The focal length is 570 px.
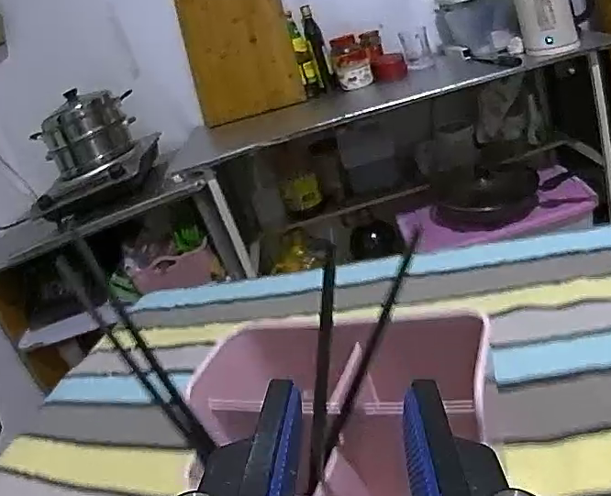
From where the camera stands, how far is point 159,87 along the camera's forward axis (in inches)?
65.70

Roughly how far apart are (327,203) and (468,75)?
0.59m

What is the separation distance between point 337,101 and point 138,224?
2.016 ft

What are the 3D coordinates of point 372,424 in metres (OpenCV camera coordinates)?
(0.030, 0.081, 0.249)

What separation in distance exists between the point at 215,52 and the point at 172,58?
14.4 centimetres

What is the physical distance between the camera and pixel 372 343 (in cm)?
24.3

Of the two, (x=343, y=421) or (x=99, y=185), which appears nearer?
(x=343, y=421)

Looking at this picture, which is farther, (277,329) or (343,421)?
(277,329)

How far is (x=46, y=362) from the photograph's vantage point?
1555mm

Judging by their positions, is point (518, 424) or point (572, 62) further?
point (572, 62)

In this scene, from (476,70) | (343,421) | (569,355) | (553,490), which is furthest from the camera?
(476,70)

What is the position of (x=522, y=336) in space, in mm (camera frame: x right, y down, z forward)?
(174, 72, 427)

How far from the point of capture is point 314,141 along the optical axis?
164.2 centimetres

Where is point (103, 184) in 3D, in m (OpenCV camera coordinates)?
(-0.506, -0.158, 1.341)

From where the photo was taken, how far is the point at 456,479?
0.09 m

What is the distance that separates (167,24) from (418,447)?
67.68 inches

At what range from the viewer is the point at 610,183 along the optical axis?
1381 mm

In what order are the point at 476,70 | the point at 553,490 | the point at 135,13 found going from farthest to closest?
the point at 135,13, the point at 476,70, the point at 553,490

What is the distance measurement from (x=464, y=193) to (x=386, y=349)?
122.2cm

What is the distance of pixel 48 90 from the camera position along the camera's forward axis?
1.64m

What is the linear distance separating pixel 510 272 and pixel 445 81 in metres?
0.89

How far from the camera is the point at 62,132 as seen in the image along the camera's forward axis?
1.39 meters

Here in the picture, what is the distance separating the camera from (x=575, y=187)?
1.44 m
